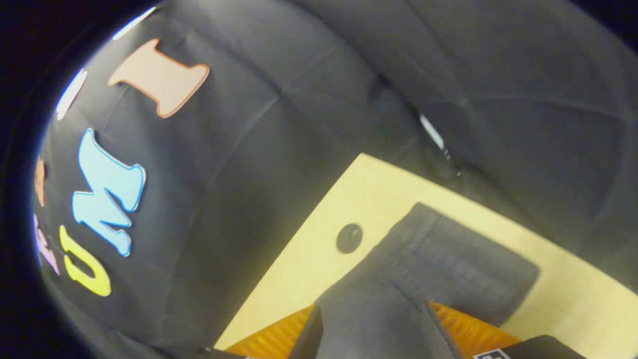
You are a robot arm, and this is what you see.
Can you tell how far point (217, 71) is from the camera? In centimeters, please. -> 42.3 cm
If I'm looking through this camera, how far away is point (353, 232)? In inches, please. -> 13.7 in
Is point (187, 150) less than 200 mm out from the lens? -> no
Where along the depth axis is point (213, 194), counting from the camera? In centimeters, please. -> 51.3 cm
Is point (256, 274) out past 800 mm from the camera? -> no
